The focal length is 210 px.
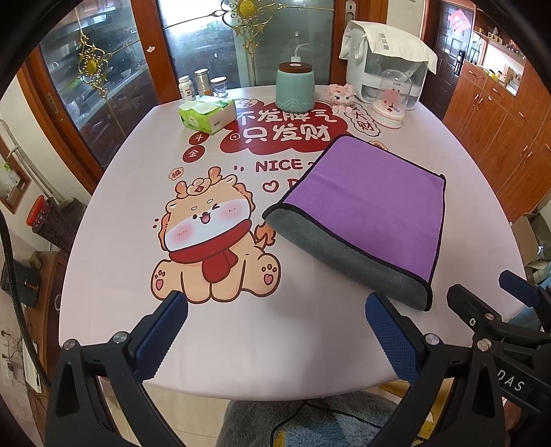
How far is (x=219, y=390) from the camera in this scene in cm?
22.1

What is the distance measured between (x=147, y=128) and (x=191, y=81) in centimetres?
23.4

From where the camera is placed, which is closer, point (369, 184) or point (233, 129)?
point (369, 184)

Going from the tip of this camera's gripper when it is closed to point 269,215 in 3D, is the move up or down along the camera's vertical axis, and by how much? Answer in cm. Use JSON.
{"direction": "up", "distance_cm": 6.1}

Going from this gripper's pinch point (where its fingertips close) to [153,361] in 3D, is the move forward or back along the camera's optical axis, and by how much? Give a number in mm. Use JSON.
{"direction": "back", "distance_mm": 64}

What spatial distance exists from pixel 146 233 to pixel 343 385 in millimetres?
408

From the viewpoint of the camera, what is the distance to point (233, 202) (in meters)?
0.371

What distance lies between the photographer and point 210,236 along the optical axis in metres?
0.338

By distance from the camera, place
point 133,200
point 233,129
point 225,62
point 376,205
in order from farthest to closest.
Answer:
point 225,62 → point 233,129 → point 133,200 → point 376,205

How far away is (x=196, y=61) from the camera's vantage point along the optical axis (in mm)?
560

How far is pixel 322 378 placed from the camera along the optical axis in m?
0.225

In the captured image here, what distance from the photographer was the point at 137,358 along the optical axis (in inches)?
2.26

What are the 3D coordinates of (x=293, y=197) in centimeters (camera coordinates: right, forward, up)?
(3.5, 36.4, 6.1)

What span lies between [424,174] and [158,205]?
58.6 cm

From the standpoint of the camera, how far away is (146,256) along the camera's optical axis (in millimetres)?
324

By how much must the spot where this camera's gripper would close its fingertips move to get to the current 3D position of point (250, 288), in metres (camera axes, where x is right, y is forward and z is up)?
(-0.032, 0.162, -0.044)

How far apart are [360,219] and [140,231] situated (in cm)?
40.3

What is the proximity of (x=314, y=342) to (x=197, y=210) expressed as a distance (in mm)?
291

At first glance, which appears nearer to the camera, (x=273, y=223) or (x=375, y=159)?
(x=273, y=223)

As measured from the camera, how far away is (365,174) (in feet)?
1.275

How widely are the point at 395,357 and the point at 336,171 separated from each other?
373 millimetres

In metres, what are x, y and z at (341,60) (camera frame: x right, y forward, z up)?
(0.251, 0.563, 0.640)

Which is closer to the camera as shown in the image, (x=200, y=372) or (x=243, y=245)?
(x=200, y=372)

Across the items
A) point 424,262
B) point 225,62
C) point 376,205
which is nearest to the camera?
point 424,262

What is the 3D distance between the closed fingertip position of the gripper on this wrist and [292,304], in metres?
0.163

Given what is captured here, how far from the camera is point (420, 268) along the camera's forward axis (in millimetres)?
284

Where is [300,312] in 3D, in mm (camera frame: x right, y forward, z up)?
(36, 272, -108)
